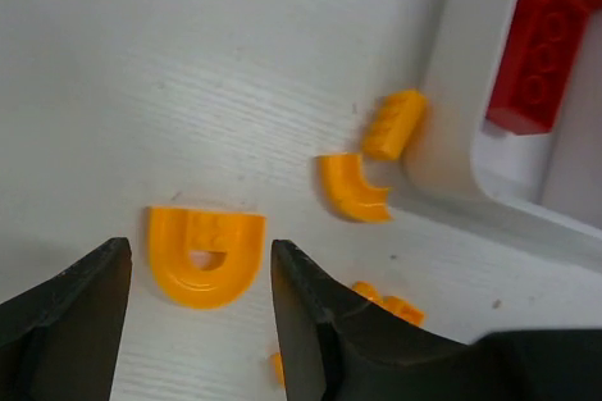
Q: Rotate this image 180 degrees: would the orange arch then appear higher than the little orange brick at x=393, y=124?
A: Yes
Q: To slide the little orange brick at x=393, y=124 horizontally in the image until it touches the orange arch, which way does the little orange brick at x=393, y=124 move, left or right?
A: Left
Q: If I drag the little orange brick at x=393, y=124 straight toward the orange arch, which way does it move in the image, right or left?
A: Left
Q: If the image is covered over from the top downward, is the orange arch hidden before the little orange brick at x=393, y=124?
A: No
